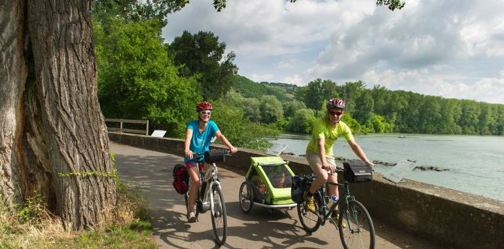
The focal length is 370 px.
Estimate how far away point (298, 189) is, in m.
4.957
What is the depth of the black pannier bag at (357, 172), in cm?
405.1
